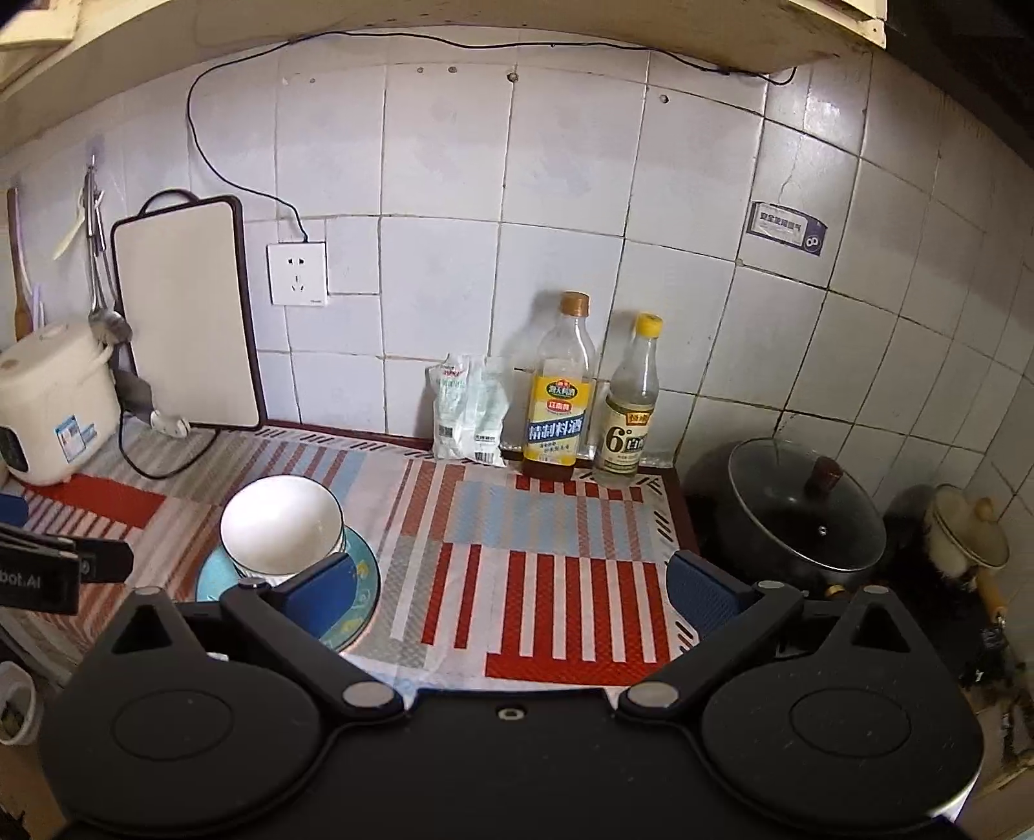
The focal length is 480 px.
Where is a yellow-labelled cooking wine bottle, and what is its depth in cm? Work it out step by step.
Location: (561, 386)
Edge pixels: (532, 381), (592, 390)
Size in the image = √((592 − 532)² + (390 − 381)²) = 61 px
Physical size ≈ 7.4 cm
Depth = focal length × physical size ÷ size in the image = 480 × 7.4 ÷ 61 = 58.2 cm
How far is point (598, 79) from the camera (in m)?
0.41
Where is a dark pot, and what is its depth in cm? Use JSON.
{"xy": [795, 520], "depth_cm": 49.2}
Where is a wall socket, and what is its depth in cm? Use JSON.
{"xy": [296, 263], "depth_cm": 56.0}
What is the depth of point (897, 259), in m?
0.48
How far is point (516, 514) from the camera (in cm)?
61.0
